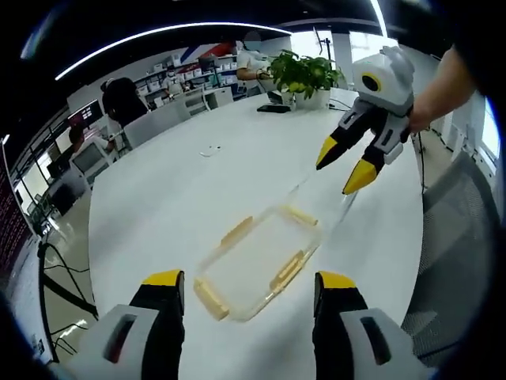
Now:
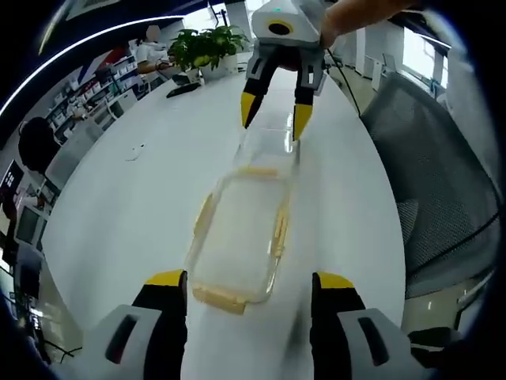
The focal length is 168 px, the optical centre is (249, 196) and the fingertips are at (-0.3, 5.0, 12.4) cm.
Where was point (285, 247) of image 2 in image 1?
[286, 288]
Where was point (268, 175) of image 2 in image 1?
[307, 221]
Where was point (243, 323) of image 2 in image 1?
[218, 328]
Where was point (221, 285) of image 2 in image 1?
[218, 290]
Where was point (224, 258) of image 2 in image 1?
[233, 272]
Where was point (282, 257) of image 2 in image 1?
[279, 295]
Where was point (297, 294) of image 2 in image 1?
[274, 328]
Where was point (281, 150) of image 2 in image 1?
[333, 204]
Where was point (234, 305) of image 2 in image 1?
[217, 309]
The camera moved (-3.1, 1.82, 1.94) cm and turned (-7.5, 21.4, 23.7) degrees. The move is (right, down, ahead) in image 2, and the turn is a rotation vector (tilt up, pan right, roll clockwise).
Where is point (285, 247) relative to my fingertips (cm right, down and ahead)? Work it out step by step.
Same point in image 1: (286, 288)
Lens distortion: too large to triangulate
Estimated depth ≈ 19.2 cm
Right of the camera ≈ 4.2 cm
Down from the camera ≈ 6.1 cm
From the fingertips = (right, down, depth) - fingertips = (4.2, 6.1, 19.2) - (-0.3, 5.0, 12.4) = (4.5, 1.1, 6.8) cm
Is that point where the fingertips would close? no
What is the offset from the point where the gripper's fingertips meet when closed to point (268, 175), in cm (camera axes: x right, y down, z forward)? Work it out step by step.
Same point in image 1: (307, 221)
Lens distortion: too large to triangulate
Estimated depth ≈ 25.7 cm
Right of the camera = (x - centre x) · depth / focal length = (268 - 249) · 25.7 / 168 = 2.9 cm
Down from the camera = (y - centre y) · depth / focal length = (175 - 196) · 25.7 / 168 = -3.2 cm
From the fingertips = (right, down, depth) - fingertips = (2.9, -3.2, 25.7) - (-0.3, 5.0, 12.4) = (3.2, -8.2, 13.3) cm
Is that point where the fingertips would close? no
